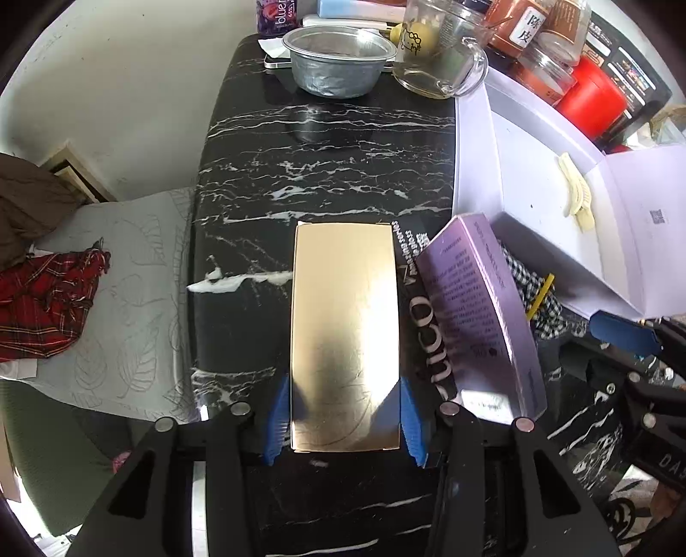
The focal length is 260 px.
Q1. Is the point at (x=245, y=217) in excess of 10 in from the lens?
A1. No.

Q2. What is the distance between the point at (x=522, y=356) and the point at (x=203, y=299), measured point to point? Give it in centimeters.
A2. 16 cm.

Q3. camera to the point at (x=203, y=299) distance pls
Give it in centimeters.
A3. 14 cm.

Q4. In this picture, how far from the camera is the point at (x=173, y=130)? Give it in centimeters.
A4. 38 cm.

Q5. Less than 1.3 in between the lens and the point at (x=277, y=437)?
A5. No.

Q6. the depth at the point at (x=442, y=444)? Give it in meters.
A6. 0.07 m.

